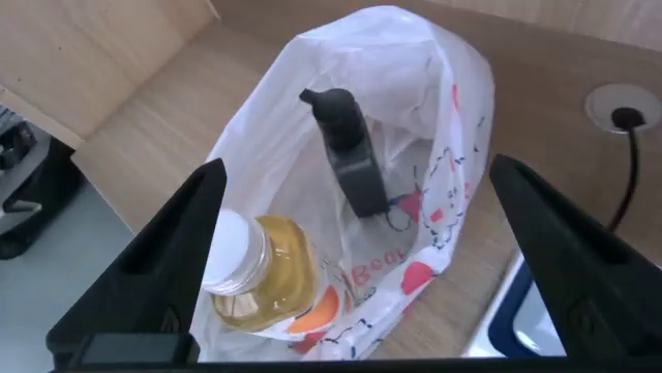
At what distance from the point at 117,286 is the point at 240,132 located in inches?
9.13

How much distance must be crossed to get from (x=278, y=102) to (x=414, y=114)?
135 mm

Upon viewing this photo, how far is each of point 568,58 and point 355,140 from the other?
283 mm

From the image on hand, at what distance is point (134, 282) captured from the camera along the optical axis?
2.80 inches

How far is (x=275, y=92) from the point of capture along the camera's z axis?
30.6cm

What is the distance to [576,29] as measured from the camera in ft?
1.180

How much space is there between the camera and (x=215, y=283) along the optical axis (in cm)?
14.5

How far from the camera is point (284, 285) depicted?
17.1 cm

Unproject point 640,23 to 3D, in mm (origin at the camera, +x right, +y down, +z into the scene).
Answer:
(297, -156, 322)

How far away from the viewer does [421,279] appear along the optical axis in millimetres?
221

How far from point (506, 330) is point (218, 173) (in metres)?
0.194

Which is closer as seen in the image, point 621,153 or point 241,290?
point 241,290

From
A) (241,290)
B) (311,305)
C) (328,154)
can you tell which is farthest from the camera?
(328,154)

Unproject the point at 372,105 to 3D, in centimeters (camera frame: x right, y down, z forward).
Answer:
(4.4, -8.4, 35.1)

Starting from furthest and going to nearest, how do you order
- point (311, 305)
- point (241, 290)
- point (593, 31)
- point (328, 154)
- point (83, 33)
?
point (83, 33), point (593, 31), point (328, 154), point (311, 305), point (241, 290)

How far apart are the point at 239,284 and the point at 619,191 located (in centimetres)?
31.3

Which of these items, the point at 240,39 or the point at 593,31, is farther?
the point at 240,39

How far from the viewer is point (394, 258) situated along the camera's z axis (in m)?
0.298

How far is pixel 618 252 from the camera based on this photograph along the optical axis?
7.6 centimetres

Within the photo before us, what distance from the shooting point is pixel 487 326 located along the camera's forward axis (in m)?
0.210

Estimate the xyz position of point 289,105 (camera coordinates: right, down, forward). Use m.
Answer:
(-0.038, -0.076, 0.315)

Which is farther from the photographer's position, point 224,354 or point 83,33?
point 83,33

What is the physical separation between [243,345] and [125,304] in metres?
0.253
